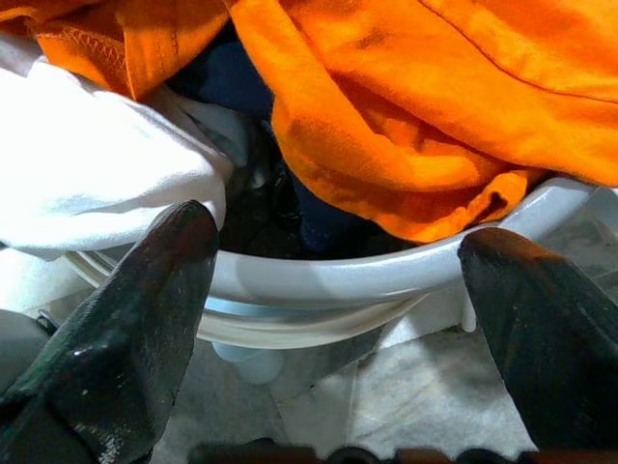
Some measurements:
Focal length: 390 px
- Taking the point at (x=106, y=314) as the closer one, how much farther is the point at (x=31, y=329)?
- 30.1 cm
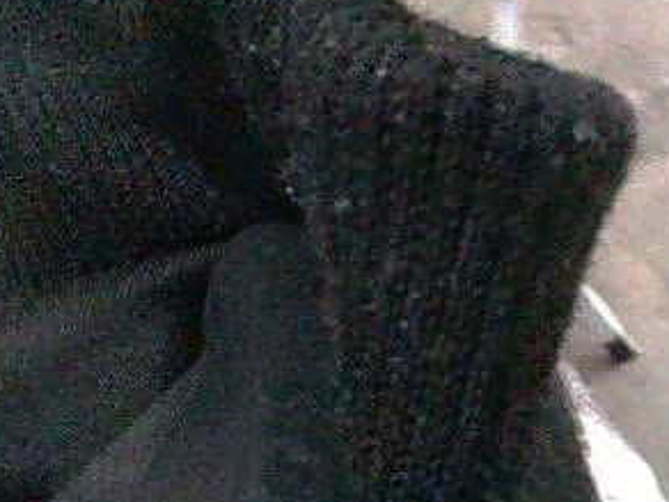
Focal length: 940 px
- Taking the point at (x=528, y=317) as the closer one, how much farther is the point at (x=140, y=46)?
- 3.5 cm
